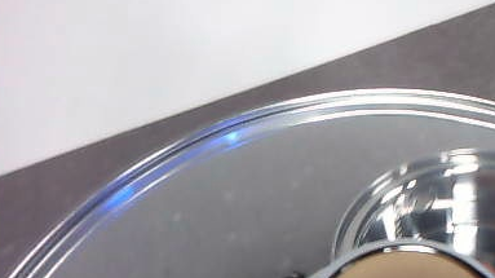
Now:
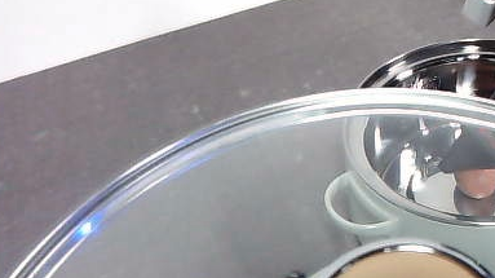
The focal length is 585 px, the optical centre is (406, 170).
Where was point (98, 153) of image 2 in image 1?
hidden
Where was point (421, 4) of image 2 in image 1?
[412, 85]
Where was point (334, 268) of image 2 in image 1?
moved
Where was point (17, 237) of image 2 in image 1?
out of view
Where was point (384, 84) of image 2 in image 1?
[373, 201]
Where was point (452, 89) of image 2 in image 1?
[448, 201]
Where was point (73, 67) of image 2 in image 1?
[45, 168]
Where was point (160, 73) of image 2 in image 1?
hidden
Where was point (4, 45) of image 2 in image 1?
out of view
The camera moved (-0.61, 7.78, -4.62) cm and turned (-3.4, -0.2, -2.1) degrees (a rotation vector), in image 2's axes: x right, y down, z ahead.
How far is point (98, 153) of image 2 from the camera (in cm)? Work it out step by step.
Same point in image 1: hidden, so can't triangulate
Depth by eye ≈ 70.8 cm
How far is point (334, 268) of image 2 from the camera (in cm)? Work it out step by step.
Same point in image 1: it moved, so can't triangulate
Depth by eye ≈ 11.5 cm
